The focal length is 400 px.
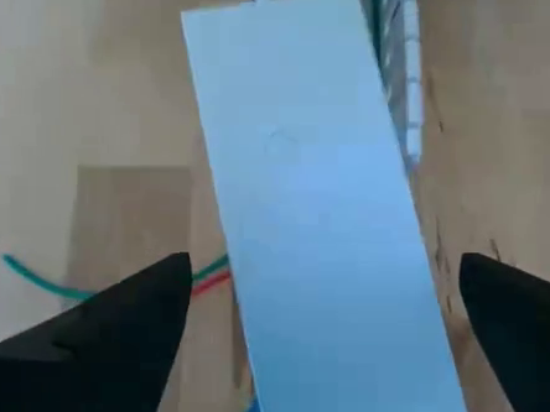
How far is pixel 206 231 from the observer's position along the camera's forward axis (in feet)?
0.484

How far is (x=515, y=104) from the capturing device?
0.158m

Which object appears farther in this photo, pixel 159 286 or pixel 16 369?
pixel 159 286

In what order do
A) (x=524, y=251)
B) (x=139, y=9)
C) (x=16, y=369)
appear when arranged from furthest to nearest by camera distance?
(x=139, y=9), (x=524, y=251), (x=16, y=369)

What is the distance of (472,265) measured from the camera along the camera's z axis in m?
0.100

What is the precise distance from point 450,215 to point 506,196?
0.95 inches

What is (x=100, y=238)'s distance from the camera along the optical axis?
14.8 centimetres

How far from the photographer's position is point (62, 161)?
0.156m

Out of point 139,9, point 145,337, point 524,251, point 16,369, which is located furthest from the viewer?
point 139,9

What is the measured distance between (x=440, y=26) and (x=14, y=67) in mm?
178

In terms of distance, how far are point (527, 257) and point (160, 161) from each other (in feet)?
0.466

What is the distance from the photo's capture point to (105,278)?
144mm

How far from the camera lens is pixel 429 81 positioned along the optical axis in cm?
16.2

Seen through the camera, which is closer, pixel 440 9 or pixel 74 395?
pixel 74 395

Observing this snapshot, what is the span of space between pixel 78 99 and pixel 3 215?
5.2 centimetres

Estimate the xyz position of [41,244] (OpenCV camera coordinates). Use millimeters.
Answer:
(-84, 14, 148)

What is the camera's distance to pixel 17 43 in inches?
6.71

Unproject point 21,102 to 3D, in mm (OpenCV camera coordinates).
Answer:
(-100, -41, 163)

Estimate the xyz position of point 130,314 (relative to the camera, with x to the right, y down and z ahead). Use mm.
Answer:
(-26, 20, 73)

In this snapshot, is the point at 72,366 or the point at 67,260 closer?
the point at 72,366

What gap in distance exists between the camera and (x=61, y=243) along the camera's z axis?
0.485ft

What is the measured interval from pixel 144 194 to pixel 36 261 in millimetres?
44

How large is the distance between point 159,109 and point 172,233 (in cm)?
5.1
